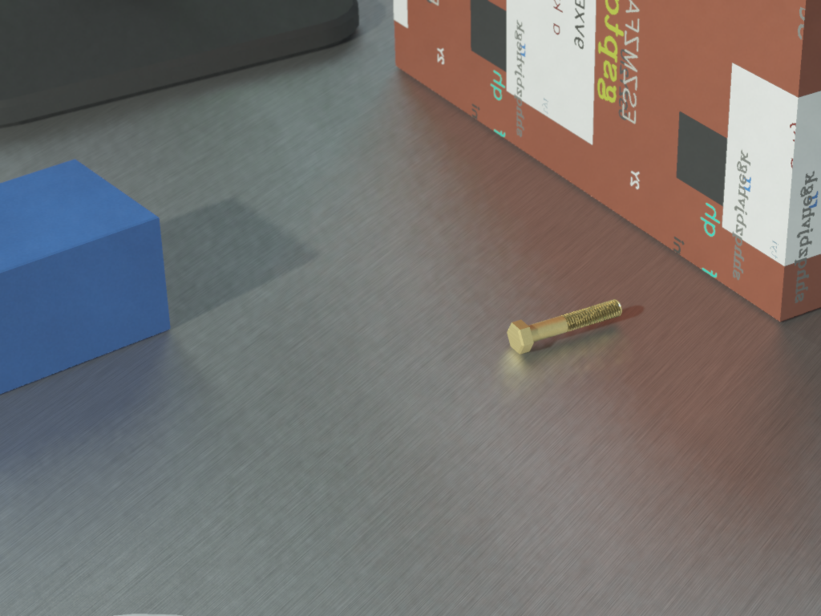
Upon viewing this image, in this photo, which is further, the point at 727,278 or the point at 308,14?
the point at 308,14

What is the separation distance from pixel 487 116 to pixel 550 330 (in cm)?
13.9

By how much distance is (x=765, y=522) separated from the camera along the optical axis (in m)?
0.470

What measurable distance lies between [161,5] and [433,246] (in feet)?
0.658

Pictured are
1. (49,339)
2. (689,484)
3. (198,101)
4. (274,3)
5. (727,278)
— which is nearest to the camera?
(689,484)

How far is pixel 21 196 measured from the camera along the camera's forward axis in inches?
21.56

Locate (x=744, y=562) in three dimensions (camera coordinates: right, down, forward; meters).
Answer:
(0.077, 0.059, 0.457)

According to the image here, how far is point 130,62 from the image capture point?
69.1 centimetres

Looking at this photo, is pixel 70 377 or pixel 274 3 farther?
pixel 274 3

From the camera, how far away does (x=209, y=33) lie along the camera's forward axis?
0.713m

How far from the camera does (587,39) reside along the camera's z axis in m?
0.593

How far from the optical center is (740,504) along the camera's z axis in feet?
1.563

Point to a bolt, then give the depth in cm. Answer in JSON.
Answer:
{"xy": [560, 325], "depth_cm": 54.0}

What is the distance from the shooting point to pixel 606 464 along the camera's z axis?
1.614ft

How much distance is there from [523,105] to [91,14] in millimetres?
186

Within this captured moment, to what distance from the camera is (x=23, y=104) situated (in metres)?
0.669

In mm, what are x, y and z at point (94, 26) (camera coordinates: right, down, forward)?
(-116, -103, 721)
